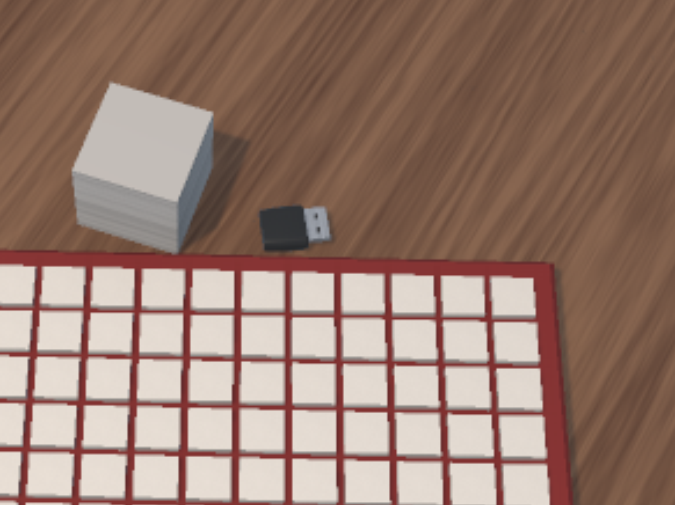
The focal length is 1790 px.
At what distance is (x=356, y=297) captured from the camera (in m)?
0.682

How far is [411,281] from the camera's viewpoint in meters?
0.687

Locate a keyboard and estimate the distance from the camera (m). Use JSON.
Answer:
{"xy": [12, 418], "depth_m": 0.648}

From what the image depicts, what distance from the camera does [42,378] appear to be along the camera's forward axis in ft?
2.153

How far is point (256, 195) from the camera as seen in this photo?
719 mm

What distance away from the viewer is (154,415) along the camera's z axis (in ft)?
2.142

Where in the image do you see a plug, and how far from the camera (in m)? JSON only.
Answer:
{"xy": [293, 228], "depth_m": 0.703}

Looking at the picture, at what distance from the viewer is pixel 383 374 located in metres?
0.668

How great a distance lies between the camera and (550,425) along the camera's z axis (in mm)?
667
